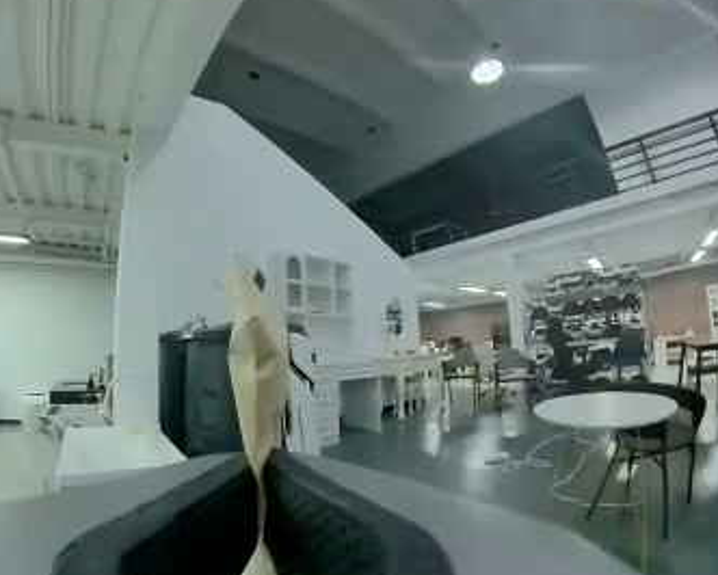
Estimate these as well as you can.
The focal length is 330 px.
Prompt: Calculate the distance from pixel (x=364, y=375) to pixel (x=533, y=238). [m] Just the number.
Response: 4.27

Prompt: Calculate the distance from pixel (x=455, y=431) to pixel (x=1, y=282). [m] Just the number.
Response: 6.42

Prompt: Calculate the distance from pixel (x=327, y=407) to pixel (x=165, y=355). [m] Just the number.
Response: 1.56

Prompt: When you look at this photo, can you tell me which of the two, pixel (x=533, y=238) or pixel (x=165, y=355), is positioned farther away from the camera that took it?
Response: pixel (x=533, y=238)

